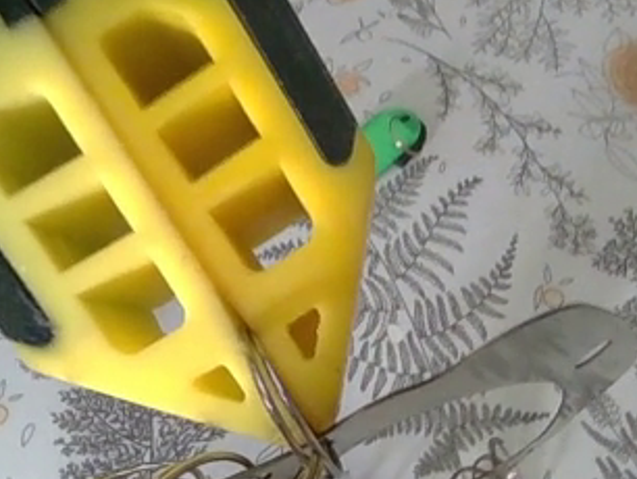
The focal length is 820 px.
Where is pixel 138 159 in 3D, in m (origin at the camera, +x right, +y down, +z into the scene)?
(-0.022, -0.010, 0.098)

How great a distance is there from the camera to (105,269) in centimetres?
9.9

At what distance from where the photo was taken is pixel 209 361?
0.102 meters

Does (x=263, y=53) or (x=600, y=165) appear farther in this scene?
(x=600, y=165)

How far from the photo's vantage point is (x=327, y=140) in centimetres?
10.1

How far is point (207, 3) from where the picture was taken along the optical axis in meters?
0.097

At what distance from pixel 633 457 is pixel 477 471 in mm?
50

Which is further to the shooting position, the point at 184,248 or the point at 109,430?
the point at 109,430

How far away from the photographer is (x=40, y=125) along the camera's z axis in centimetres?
10.0

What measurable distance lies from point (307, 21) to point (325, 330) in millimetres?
290

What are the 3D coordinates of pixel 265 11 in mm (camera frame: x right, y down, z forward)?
(-7, -28, 98)

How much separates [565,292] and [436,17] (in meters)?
0.143

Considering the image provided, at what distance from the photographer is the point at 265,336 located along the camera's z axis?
4.06 inches

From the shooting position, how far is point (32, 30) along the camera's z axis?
94mm

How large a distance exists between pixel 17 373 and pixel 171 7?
23.1cm

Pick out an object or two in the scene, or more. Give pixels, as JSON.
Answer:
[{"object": "silvery key", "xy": [302, 467]}, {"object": "green-headed key", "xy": [388, 134]}]

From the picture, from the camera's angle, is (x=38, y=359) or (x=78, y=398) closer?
(x=38, y=359)

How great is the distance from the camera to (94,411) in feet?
0.933
